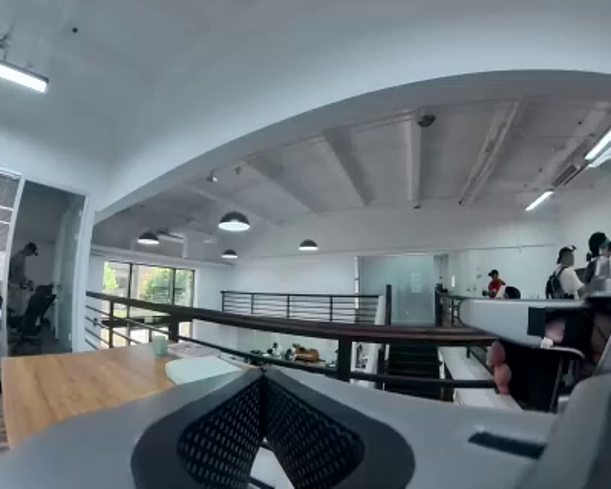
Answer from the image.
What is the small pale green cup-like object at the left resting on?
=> It is on the table with the light brown top.
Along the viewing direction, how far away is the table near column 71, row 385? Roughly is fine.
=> Approx. 47 centimeters
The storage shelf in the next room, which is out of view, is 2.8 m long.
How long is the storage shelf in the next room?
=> 2.8 m
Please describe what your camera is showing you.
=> You are looking across the upper level of a bright, white-walled indoor space with dark railings, hanging dome lamps, a staircase, large windows and a few people in the background.
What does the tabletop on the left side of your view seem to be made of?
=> Light brown wood
